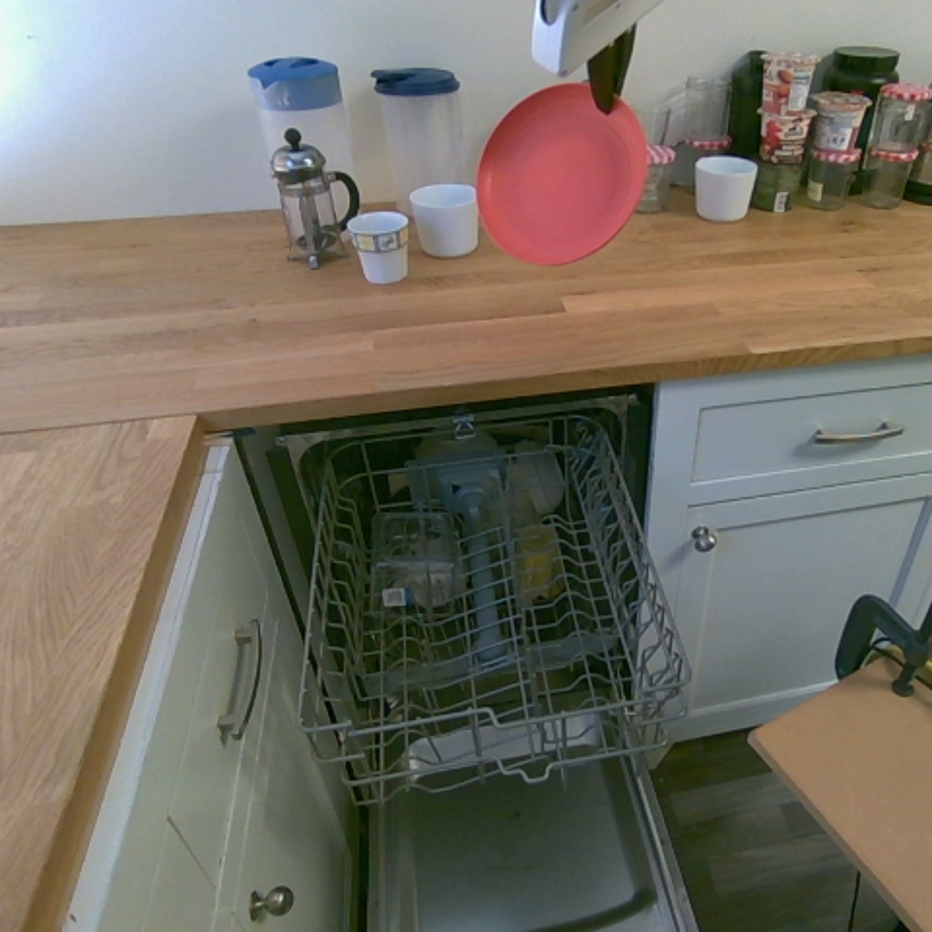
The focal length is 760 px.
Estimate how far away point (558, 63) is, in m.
0.661
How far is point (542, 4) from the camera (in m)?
0.619
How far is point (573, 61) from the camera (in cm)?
67.3
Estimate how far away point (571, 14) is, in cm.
62.8
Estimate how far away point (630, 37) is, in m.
0.737
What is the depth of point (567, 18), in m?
0.628
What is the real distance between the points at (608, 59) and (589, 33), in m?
0.070
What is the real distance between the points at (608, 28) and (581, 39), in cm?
4.0
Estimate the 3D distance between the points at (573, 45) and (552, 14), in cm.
3.5
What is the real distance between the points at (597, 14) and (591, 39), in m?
0.021
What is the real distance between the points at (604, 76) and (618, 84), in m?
0.028
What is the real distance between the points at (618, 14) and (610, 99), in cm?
10.7
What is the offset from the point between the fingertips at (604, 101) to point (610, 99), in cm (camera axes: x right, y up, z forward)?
0.5, -0.6, -1.6
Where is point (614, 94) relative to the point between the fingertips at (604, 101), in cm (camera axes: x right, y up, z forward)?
0.9, 0.0, -1.6
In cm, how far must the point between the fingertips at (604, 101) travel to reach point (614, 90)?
2.4
